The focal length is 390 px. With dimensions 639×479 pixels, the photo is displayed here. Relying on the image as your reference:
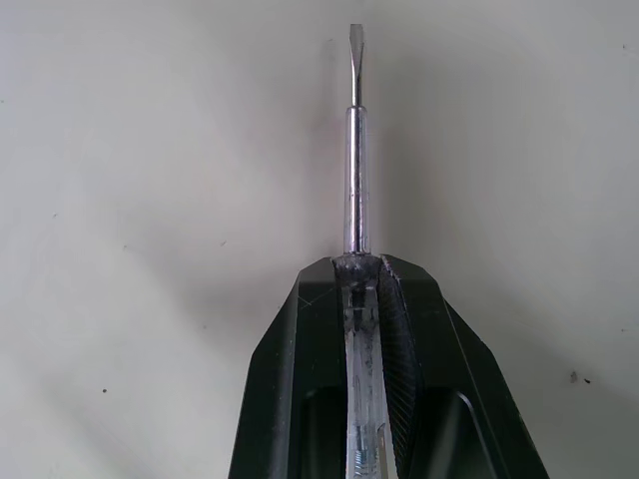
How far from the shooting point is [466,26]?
10.5 centimetres

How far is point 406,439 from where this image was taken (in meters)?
0.07

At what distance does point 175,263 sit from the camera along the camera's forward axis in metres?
0.10

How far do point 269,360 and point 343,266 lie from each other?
0.111 ft

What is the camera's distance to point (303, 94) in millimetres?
103

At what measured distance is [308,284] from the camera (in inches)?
3.11

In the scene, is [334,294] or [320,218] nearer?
[334,294]

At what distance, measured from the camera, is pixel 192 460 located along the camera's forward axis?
97mm

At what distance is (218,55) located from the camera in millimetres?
105

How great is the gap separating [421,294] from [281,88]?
6.5cm

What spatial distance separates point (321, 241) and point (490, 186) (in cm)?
4.6

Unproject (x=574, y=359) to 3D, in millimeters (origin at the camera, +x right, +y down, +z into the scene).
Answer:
(62, 30, 96)

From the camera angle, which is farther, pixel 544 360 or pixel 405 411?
pixel 544 360

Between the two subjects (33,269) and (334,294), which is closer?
(334,294)

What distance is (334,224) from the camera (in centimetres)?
10.2

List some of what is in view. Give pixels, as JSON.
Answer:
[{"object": "clear-handled screwdriver", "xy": [356, 169]}]

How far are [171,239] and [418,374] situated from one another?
2.81 inches

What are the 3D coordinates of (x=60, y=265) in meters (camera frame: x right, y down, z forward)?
(-0.070, 0.008, 0.103)
